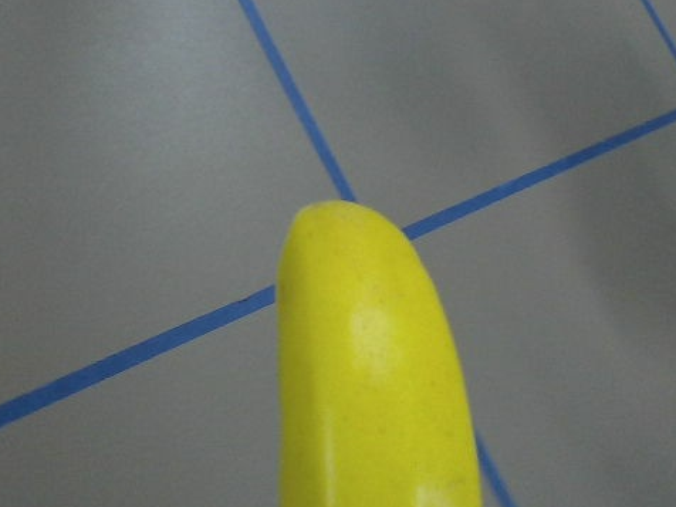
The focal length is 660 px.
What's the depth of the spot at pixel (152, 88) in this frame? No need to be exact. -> 39 cm
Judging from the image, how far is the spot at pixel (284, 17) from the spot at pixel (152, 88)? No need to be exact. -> 11 cm
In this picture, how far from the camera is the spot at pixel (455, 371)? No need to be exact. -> 15 cm
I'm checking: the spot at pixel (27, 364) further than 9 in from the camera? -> yes
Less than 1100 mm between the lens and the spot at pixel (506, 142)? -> yes
